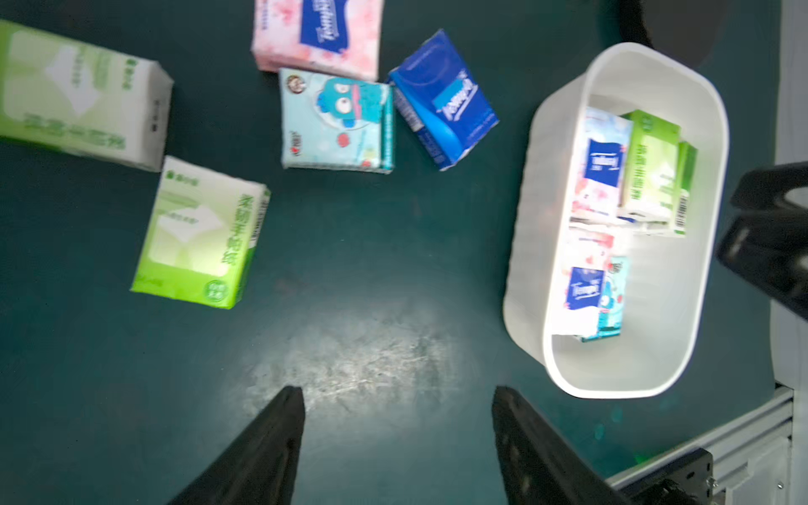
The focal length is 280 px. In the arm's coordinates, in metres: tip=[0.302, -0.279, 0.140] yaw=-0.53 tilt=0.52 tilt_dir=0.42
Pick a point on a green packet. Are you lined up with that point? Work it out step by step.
Green packet: at (208, 211)
Where the gripper would land: (348, 308)
Offset right in the image: about -0.081 m
Offset up in the image: about 0.066 m
Image right, in the arm's axes = (cos(yaw), sin(yaw)) = (cos(-0.53), sin(-0.53)) = (0.863, -0.506)
Image up, in the arm's axes = (-sin(yaw), cos(yaw)) = (0.506, 0.863)
Move = offset right * image right + offset up * image up = -0.081 * (0.863, -0.506) + 0.066 * (0.506, 0.863) = (-0.037, 0.098) m
New position = tip + move = (0.302, -0.279) + (-0.037, 0.098) = (0.265, -0.181) m
Length of the move = sqrt((-0.037)^2 + 0.098^2) = 0.105 m
Lined up (within 0.02 m)? 0.105 >= 0.02, so no
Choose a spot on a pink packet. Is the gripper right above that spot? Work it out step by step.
Pink packet: at (321, 35)
Where the gripper would land: (348, 308)
Offset right in the image: about -0.018 m
Offset up in the image: about 0.166 m
Image right, in the arm's axes = (cos(yaw), sin(yaw)) = (cos(-0.53), sin(-0.53)) = (0.863, -0.506)
Image up, in the arm's axes = (-sin(yaw), cos(yaw)) = (0.506, 0.863)
Move = offset right * image right + offset up * image up = -0.018 * (0.863, -0.506) + 0.166 * (0.506, 0.863) = (0.068, 0.152) m
New position = tip + move = (0.302, -0.279) + (0.068, 0.152) = (0.370, -0.127) m
Length of the move = sqrt(0.068^2 + 0.152^2) = 0.167 m
Lined up (within 0.02 m)? 0.167 >= 0.02, so no
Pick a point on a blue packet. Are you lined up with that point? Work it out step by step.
Blue packet: at (442, 104)
Where the gripper would land: (348, 308)
Offset right in the image: about 0.063 m
Offset up in the image: about 0.138 m
Image right, in the arm's axes = (cos(yaw), sin(yaw)) = (cos(-0.53), sin(-0.53)) = (0.863, -0.506)
Image up, in the arm's axes = (-sin(yaw), cos(yaw)) = (0.506, 0.863)
Move = offset right * image right + offset up * image up = 0.063 * (0.863, -0.506) + 0.138 * (0.506, 0.863) = (0.124, 0.087) m
New position = tip + move = (0.302, -0.279) + (0.124, 0.087) = (0.426, -0.192) m
Length of the move = sqrt(0.124^2 + 0.087^2) = 0.151 m
Lined up (within 0.02 m)? 0.151 >= 0.02, so no
